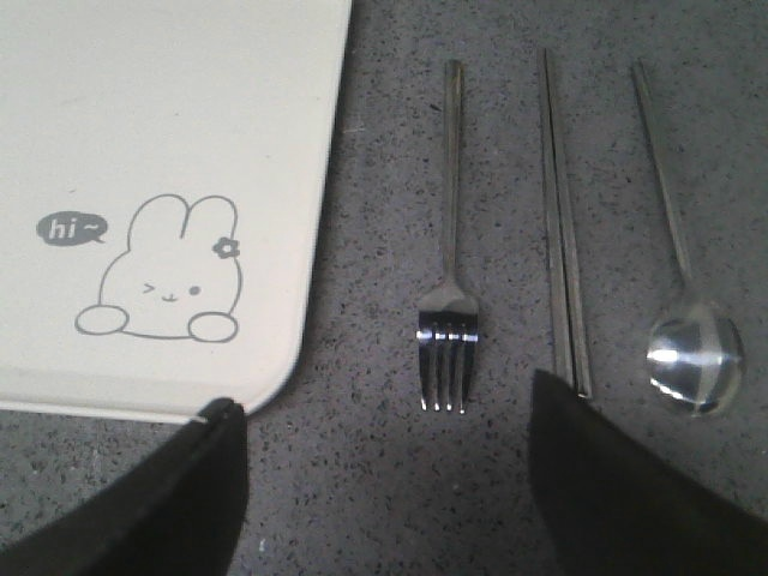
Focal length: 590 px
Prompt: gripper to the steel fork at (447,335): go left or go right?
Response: Right.

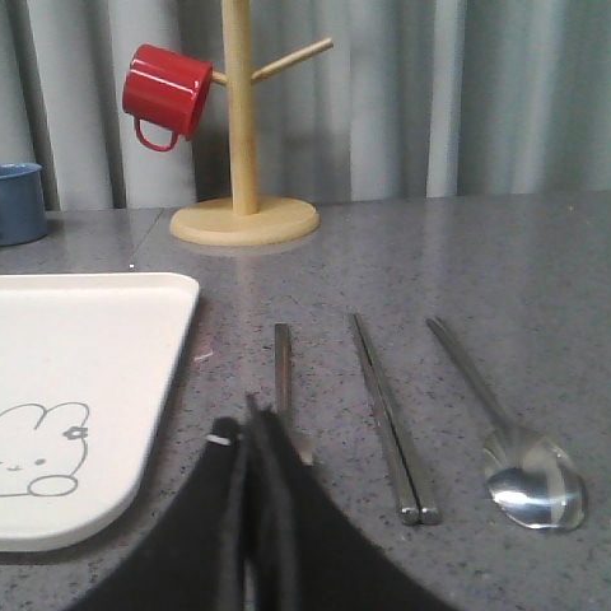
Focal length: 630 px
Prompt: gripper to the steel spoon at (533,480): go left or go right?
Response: Right.

